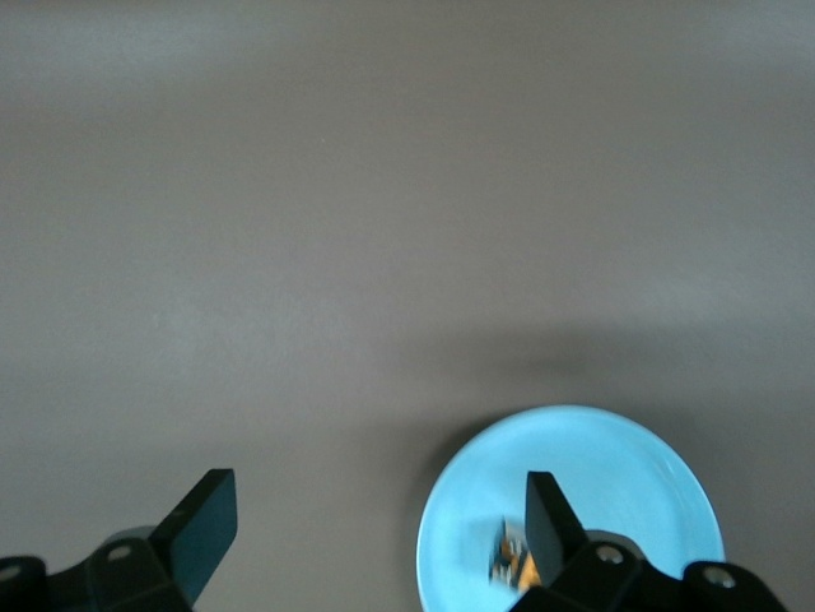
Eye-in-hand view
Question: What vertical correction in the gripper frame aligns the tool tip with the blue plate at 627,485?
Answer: Shift 2.4 inches down.

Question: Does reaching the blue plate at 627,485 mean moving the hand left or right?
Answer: Right for the blue plate at 627,485.

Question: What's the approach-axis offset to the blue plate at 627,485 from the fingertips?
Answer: 5.7 inches along the approach axis.

